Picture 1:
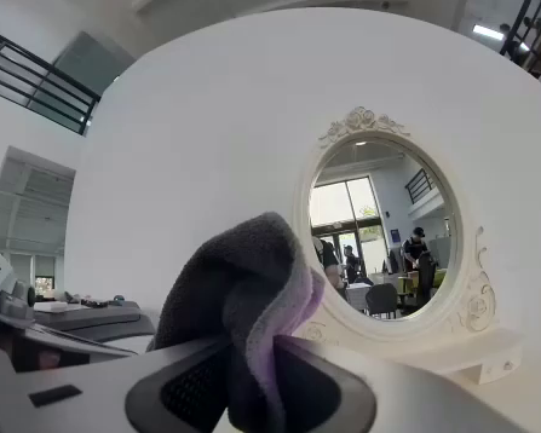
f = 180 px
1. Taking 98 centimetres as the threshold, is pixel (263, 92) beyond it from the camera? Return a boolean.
False
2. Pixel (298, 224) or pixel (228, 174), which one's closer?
The closer one is pixel (298, 224).
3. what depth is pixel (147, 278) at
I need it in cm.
The camera is 68.9 centimetres from pixel (147, 278).
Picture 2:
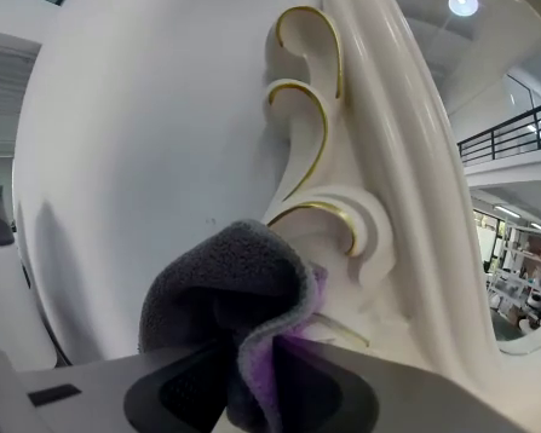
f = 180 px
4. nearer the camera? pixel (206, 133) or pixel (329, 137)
Pixel (329, 137), it seems.
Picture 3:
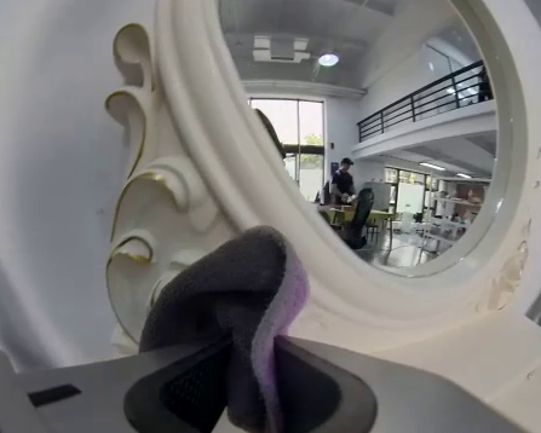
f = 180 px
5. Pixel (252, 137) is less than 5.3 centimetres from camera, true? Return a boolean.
False
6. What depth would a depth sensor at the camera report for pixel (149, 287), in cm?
Pixel (149, 287) sits about 12.7 centimetres away.
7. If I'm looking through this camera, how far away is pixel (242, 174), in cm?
Pixel (242, 174) sits about 11.3 centimetres away.
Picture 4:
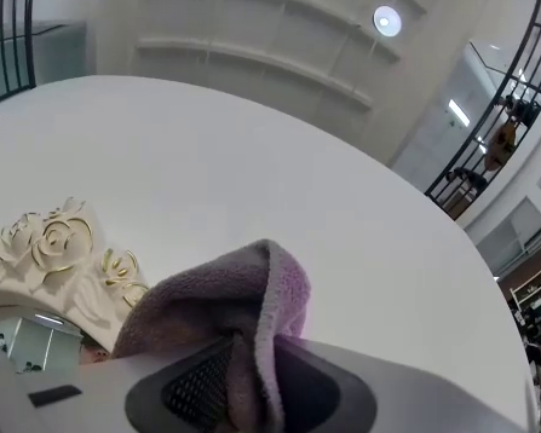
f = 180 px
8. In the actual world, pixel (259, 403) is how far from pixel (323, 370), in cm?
Estimated: 4.9 centimetres.
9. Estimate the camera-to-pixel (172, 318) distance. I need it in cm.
8.4 centimetres.
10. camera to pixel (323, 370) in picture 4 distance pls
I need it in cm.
Roughly 5.7 centimetres from the viewpoint.
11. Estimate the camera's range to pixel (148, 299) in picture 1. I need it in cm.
About 66.2 centimetres.
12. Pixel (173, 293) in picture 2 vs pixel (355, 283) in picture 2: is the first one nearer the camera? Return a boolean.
True
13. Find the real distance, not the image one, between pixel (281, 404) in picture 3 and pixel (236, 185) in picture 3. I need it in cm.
I'd say 13.5 centimetres.
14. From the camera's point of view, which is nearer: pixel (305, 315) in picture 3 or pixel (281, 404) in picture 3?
Pixel (281, 404) in picture 3.
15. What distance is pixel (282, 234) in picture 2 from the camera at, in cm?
Somewhere near 10.9 centimetres.
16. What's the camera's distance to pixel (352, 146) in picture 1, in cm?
Its depth is about 60.6 centimetres.
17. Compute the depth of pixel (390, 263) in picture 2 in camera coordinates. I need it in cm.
It's roughly 9.2 centimetres from the lens.
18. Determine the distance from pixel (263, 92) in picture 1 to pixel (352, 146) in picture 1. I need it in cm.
Roughly 45.8 centimetres.
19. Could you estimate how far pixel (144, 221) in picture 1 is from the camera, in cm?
It's about 76.7 centimetres away.
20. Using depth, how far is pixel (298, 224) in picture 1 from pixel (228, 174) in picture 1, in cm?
34.5 centimetres or so.
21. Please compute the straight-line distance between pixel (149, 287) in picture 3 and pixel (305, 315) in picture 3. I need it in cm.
About 13.7 centimetres apart.
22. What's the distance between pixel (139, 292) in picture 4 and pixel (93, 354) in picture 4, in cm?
About 5.0 centimetres apart.
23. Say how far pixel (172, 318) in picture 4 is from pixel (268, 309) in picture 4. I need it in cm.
approx 5.6 centimetres
